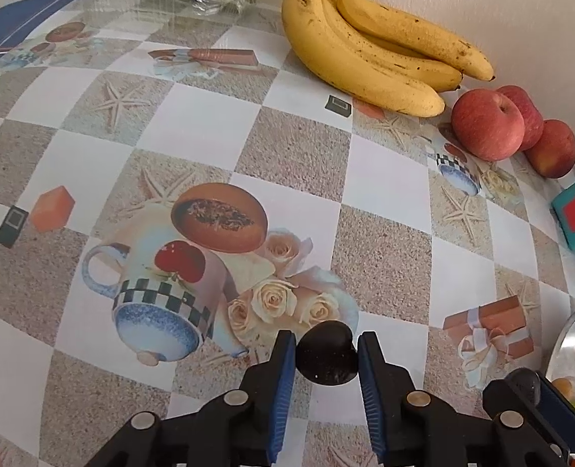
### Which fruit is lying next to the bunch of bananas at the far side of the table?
The red apples are next to the bananas.

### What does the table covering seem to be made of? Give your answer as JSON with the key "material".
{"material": "printed plastic or vinyl, by the look of it"}

### Straight-line distance, the small dark fruit located at (326, 359) to the apples located at (489, 124) (mm)?
about 242 millimeters

### Tell me the distance from the viewpoint to the patterned tablecloth located at (298, 165). Give it in mm.
about 190 millimeters

### What's the straight distance from the bananas located at (368, 54) over to the patterned tablecloth located at (298, 165) (mm)?
about 140 millimeters

### Estimate the camera's range to the bananas located at (368, 54). Give it in mm.
about 235 millimeters

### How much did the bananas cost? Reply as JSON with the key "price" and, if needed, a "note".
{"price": null, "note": "The photo doesn't show what the bananas cost, so I can't tell."}

